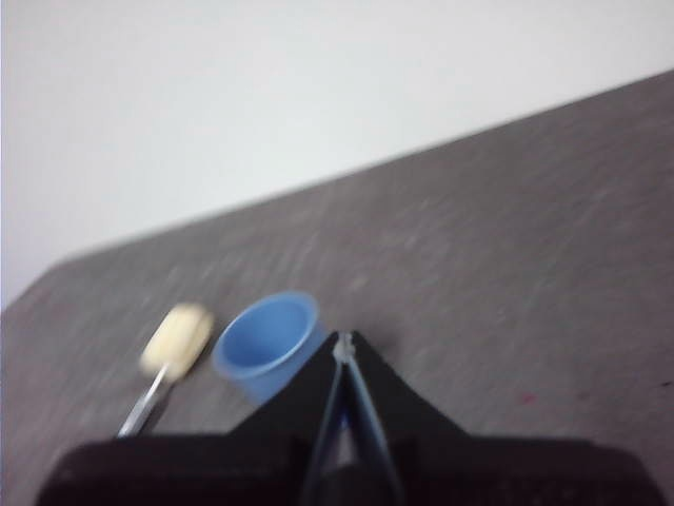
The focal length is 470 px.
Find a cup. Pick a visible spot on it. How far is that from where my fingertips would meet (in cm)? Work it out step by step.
Where the fingertips would meet: at (344, 343), depth ≈ 13.4 cm
Cup: at (268, 343), depth ≈ 39.4 cm
Forward = object depth − fingertip depth = 39.4 − 13.4 = 26.0 cm
Right of the fingertips ≈ -6.4 cm
Down from the fingertips ≈ 5.0 cm
Total distance = √(forward² + right² + down²) = √(26.0² + (-6.4)² + 5.0²) = 27.2 cm
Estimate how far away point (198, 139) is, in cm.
83.0
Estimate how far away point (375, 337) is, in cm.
46.1
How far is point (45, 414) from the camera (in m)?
0.576
